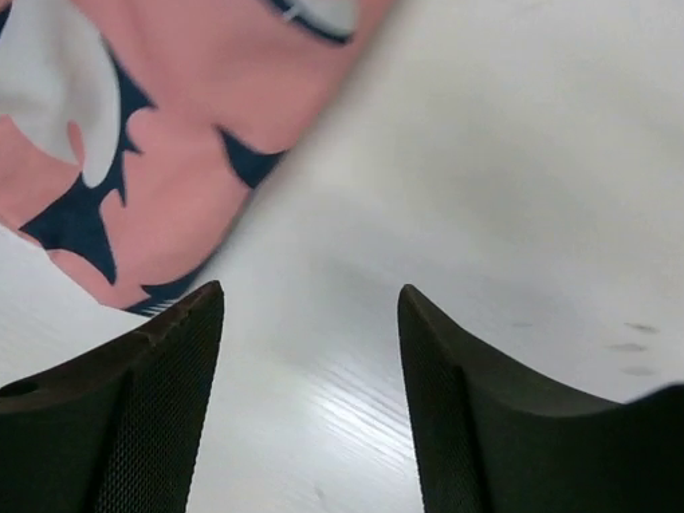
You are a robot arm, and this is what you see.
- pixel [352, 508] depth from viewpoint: 28.4 cm
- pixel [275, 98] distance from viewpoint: 19.9 cm
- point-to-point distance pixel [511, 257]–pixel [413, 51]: 10.4 cm
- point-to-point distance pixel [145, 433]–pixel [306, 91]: 14.5 cm
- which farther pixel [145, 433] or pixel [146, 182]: Pixel [146, 182]
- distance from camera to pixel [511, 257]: 24.7 cm
